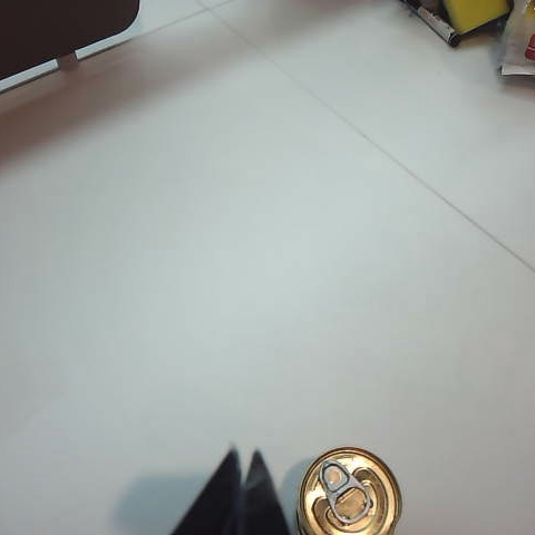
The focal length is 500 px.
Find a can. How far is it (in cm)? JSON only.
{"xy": [351, 495], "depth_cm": 26.8}
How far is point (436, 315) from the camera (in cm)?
44.9
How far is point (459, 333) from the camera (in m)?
0.441
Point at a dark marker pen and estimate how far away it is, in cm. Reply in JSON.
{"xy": [435, 22], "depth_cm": 67.8}
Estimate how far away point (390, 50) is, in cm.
65.5
